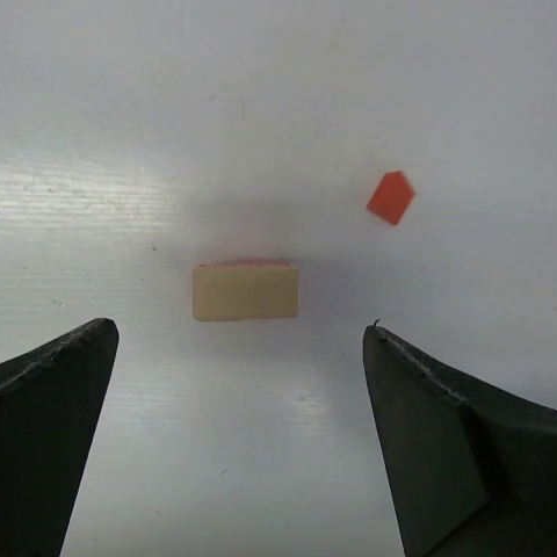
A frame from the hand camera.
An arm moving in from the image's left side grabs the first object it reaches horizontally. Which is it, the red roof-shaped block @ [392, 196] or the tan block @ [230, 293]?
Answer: the tan block
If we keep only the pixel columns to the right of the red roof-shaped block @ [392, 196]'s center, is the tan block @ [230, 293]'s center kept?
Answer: no
